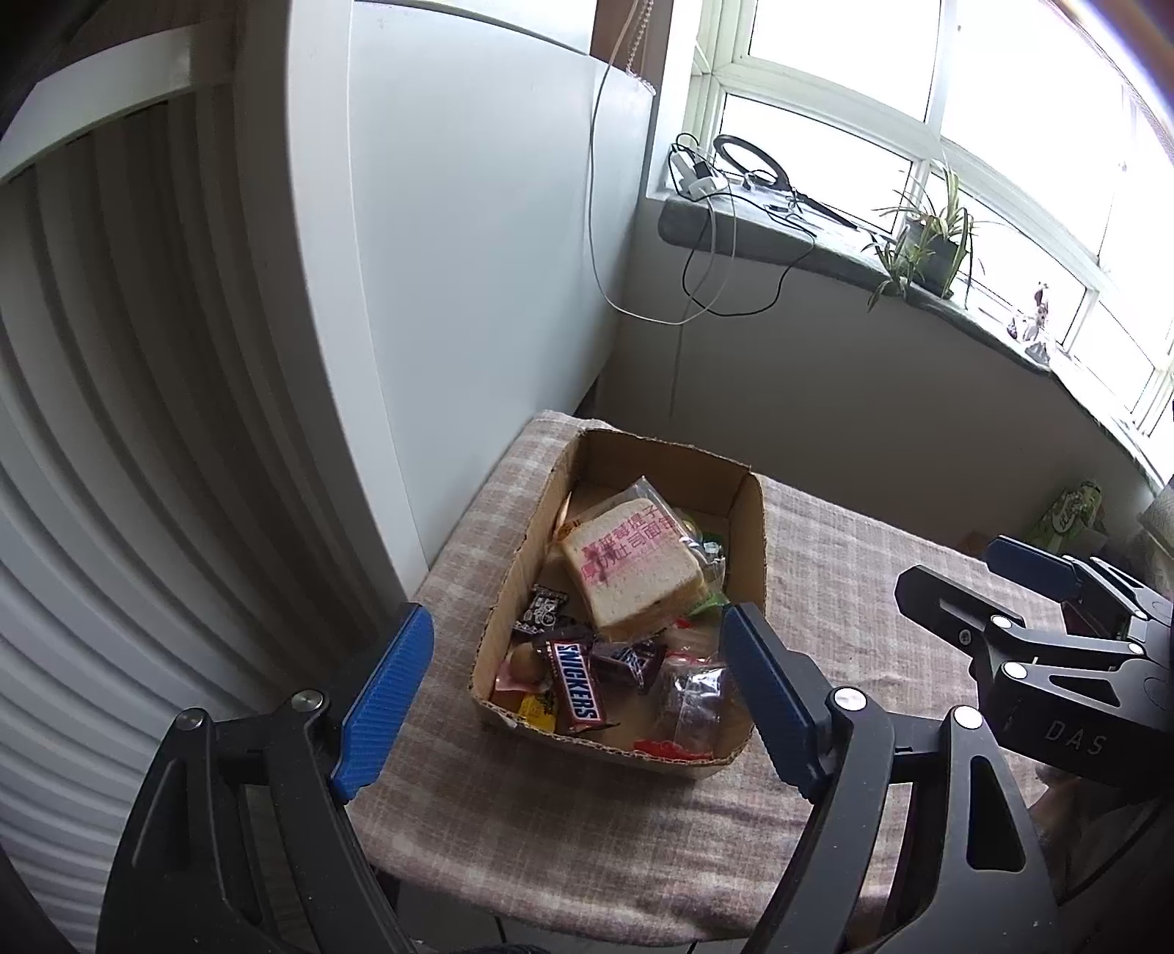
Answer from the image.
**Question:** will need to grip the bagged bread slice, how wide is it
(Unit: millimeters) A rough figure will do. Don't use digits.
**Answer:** Seventy-seven millimetres

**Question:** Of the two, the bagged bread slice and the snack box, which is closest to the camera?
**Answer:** The bagged bread slice

